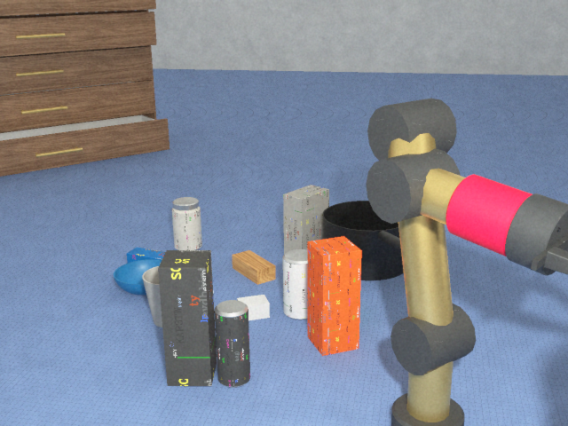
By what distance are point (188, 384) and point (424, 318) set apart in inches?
16.33

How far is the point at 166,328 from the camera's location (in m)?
1.083

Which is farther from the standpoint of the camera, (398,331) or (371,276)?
(371,276)

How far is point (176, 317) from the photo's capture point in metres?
1.076

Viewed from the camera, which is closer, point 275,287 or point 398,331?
point 398,331

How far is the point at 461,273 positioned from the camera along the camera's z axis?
1.512 m

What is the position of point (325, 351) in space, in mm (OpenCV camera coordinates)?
(71, 240, 1197)

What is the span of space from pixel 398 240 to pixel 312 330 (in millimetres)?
256

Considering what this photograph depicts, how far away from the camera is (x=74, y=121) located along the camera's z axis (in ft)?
8.002

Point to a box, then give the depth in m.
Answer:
(188, 317), 1.075 m

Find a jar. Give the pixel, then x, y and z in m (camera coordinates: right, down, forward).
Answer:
(186, 224), at (-0.226, 0.026, 1.615)

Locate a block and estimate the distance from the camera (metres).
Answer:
[254,267], 1.477 metres

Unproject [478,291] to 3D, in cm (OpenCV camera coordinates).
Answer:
(40.1, 16.2, 142.9)

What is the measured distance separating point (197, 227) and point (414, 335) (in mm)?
816

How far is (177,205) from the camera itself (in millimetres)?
1607

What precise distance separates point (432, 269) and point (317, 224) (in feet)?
2.265

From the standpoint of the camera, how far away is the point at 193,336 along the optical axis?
108.6cm

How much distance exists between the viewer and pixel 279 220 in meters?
1.843

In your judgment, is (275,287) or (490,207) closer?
(490,207)

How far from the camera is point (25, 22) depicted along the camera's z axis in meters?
2.201
